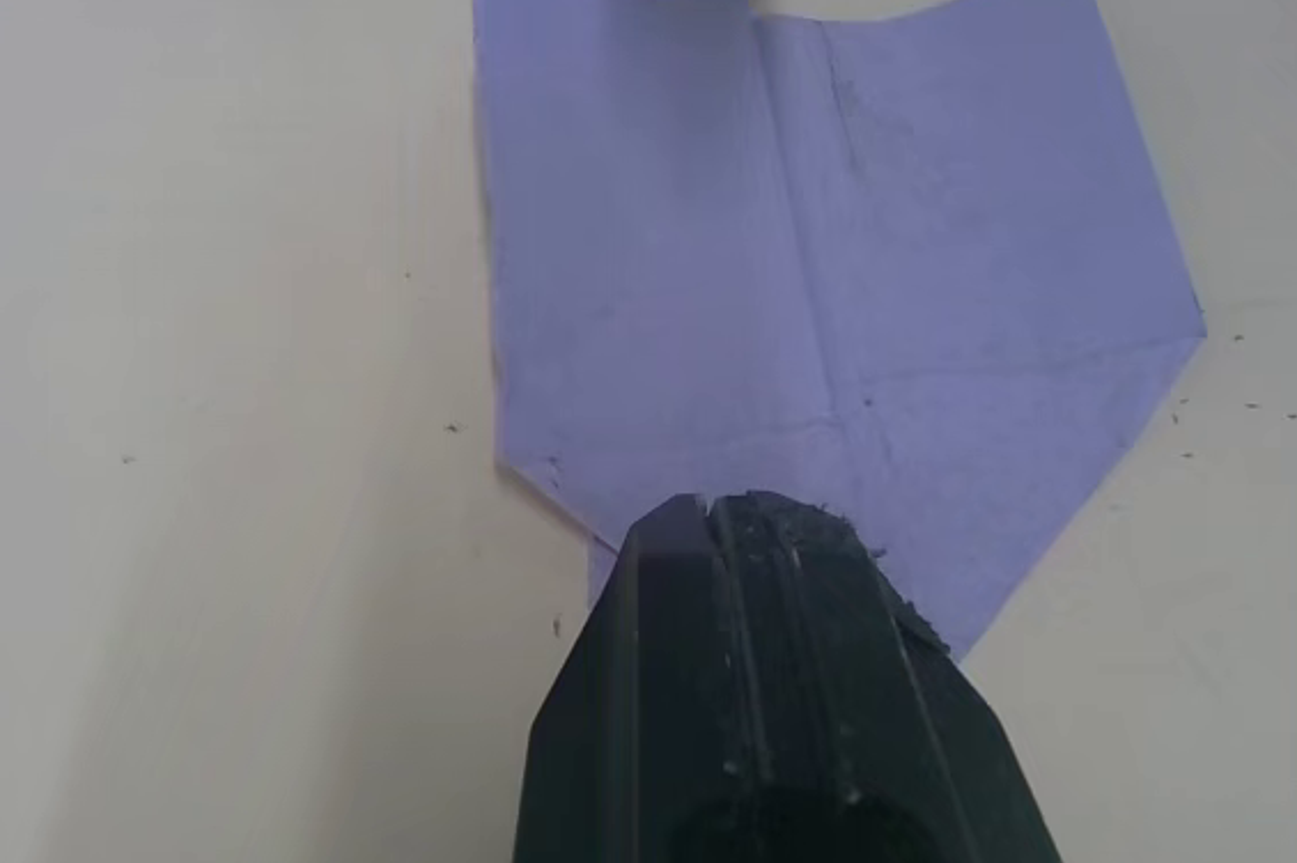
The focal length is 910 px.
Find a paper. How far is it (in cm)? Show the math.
Location: (857, 269)
Edge pixels: (494, 304), (1194, 299)
Size in the image = sqrt((1194 - 494)^2 + (304 - 299)^2) = 700 px
Actual size ≈ 9.2 cm
Distance from the camera = focal length * actual size / size in the image = 910 * 9.2 / 700 = 12.0 cm
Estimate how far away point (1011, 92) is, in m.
0.136
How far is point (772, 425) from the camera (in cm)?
10.7
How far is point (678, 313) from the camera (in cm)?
11.4
